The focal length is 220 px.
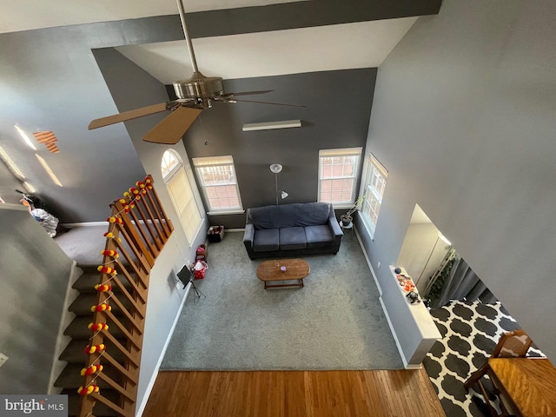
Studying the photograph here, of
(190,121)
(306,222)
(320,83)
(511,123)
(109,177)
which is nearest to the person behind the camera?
(190,121)

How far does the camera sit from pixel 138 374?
8.69 ft

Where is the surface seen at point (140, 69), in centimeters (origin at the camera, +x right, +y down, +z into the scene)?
(-198, -201, 312)

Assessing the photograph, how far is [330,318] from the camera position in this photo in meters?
3.67

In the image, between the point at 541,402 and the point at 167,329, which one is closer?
the point at 541,402

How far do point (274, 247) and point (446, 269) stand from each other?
2987mm

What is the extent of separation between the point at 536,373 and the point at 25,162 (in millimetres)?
6985

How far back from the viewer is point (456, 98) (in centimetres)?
200

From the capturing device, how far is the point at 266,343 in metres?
3.41

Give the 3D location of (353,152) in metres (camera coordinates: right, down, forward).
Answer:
(1.62, -1.21, 4.68)

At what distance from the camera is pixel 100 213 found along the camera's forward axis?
11.8 ft

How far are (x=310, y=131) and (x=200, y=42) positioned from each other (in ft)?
7.89

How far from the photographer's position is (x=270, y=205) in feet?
17.4

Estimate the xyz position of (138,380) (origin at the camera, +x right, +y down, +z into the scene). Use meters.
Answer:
(-1.70, 2.09, 2.64)

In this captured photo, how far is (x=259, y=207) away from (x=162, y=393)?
366cm

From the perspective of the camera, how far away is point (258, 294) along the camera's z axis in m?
4.12

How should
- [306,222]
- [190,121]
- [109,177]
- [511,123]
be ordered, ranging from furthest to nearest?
[306,222] → [109,177] → [511,123] → [190,121]

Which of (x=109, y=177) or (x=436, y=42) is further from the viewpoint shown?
(x=109, y=177)

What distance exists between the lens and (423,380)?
2.94m

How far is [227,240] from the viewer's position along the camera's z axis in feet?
17.9

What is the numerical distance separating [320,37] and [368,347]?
4408 mm

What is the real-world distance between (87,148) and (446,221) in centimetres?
445

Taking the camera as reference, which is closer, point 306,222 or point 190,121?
point 190,121
